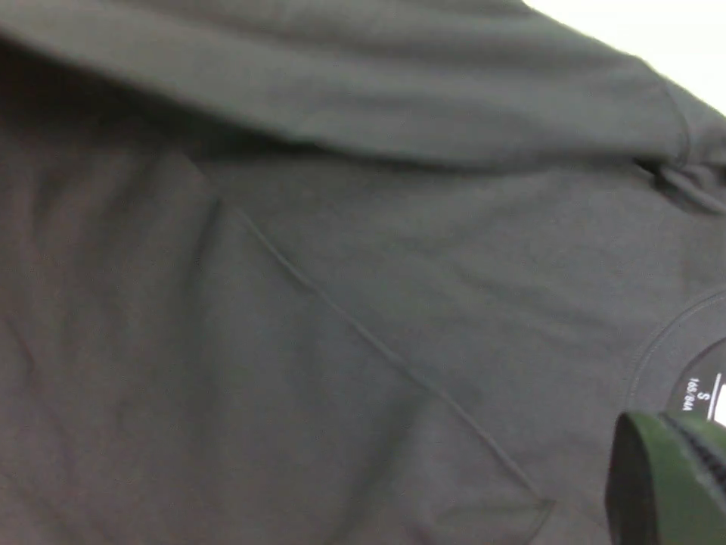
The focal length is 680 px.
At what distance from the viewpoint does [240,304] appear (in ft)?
1.07

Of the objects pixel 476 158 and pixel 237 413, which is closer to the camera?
pixel 237 413

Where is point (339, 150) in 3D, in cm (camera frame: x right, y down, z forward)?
(-1.2, -6.3, 35.9)

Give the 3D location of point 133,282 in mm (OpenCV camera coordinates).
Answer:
(-103, 5, 319)

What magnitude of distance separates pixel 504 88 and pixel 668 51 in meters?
0.12

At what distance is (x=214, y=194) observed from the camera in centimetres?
33.9

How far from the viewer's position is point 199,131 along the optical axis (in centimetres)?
34.6

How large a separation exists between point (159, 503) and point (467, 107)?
25.4 cm

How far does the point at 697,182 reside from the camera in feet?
1.31

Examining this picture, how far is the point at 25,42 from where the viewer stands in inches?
13.37

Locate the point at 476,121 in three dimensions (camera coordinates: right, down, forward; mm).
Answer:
(64, -84, 381)

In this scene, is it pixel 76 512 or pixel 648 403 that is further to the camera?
pixel 648 403

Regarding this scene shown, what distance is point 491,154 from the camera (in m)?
0.38

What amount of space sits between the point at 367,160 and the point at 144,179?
109 mm

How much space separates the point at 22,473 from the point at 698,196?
374 mm

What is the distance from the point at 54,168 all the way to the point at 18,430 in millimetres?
117

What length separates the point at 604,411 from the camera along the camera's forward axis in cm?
34.2

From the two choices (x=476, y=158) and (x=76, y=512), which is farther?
(x=476, y=158)

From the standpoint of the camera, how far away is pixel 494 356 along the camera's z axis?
34.0cm

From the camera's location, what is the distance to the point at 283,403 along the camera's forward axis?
315mm

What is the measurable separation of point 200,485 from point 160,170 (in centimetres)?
14.7
